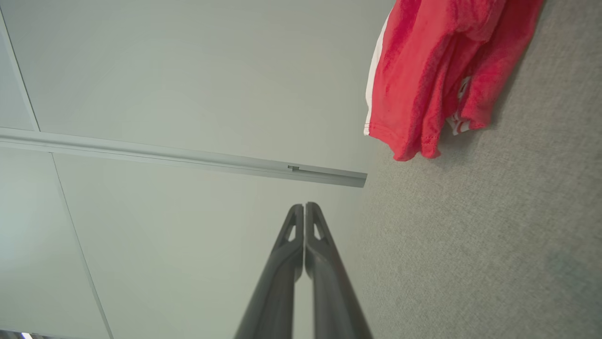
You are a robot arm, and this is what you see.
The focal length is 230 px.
What's the depth to the garment at (x=438, y=70)? Reply in plain English.

Looks like 16.7 centimetres.

Point (x=466, y=50) or point (x=113, y=31): which one is farther away from the camera? Reply in plain English.

Point (x=113, y=31) is the more distant one.

farther from camera: point (x=309, y=169) than point (x=418, y=219)? Write 1 for yes and 0 for no.

1

Is point (x=183, y=14) farther from the camera than point (x=469, y=246), or is it the other way around? Reply in plain English.

It's point (x=183, y=14).

Judging from the image, how far is point (x=418, y=219) from the garment at (x=438, y=70)? Reply in plain English.

Best guess: 13.4 centimetres.

Camera distance of point (x=95, y=29)? Reply in plain English.

Approximately 55.5 centimetres.

How much distance lies between point (x=113, y=31) and point (x=309, y=169), point to point? Reply in plain English.

Just about 62.3 centimetres.

